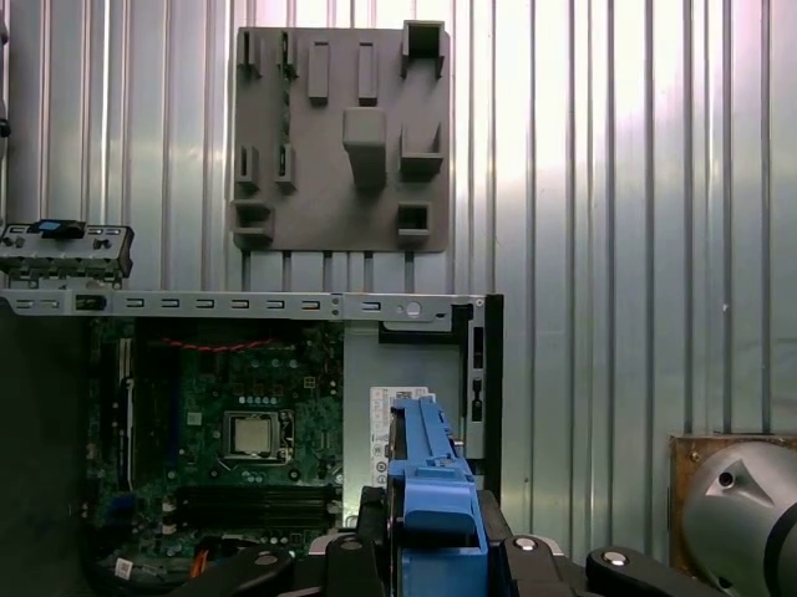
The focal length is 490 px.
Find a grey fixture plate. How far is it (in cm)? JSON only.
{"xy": [371, 75], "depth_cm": 46.6}
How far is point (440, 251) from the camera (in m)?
0.480
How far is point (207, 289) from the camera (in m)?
0.477
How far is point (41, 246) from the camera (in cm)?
34.3
